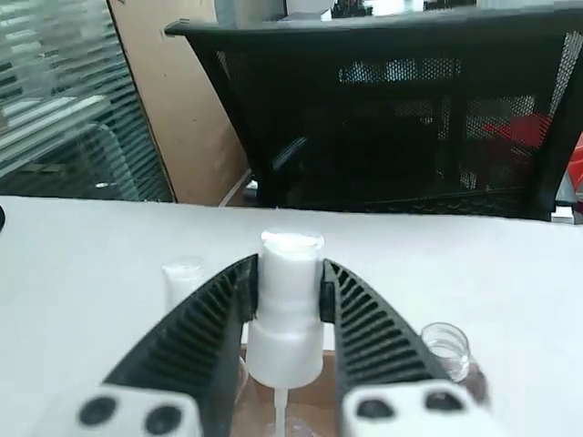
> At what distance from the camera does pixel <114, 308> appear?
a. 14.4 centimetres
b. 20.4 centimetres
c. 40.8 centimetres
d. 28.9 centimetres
c
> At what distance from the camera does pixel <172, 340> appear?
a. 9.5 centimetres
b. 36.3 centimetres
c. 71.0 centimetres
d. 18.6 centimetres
a
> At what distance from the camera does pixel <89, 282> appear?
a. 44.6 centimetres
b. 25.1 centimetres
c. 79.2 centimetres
a
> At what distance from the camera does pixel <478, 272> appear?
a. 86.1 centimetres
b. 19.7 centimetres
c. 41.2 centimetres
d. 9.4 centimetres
c
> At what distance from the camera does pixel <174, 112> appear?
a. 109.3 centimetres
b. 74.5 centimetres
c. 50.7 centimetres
a
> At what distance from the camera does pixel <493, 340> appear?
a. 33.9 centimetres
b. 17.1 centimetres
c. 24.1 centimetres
a
